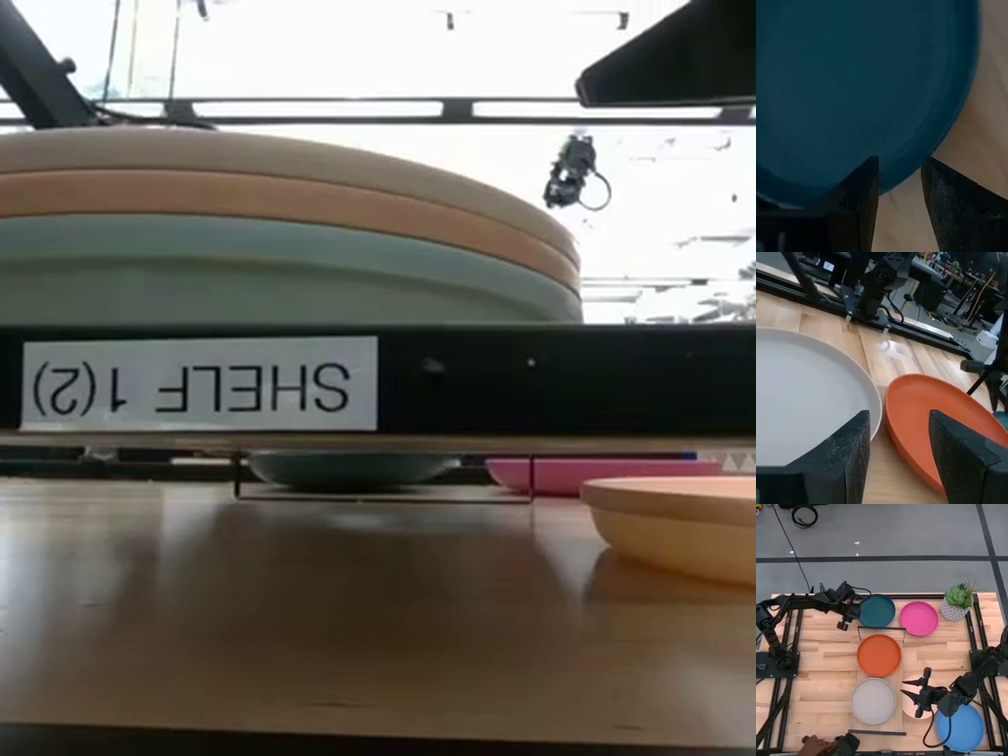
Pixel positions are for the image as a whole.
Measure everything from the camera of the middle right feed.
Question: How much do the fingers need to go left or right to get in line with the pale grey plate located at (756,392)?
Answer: 5.4 inches left to line up with the pale grey plate located at (756,392).

